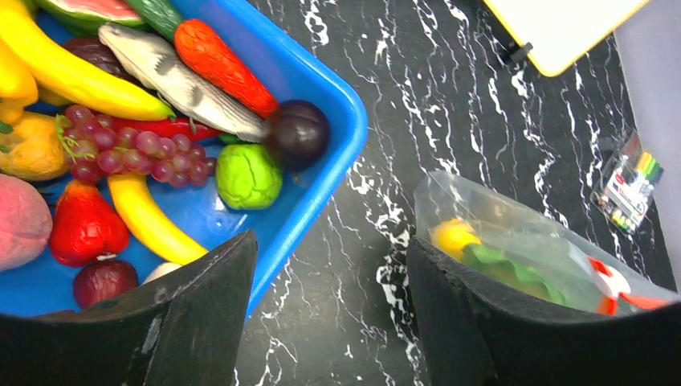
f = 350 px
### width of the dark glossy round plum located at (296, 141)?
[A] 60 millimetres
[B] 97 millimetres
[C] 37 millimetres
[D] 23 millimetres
A

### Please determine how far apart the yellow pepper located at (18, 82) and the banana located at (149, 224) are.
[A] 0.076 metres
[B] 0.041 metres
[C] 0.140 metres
C

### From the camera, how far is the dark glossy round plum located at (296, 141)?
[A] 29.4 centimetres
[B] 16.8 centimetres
A

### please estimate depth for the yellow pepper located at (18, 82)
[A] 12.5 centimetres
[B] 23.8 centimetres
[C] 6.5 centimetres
B

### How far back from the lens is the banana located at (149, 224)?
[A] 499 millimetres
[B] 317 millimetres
B

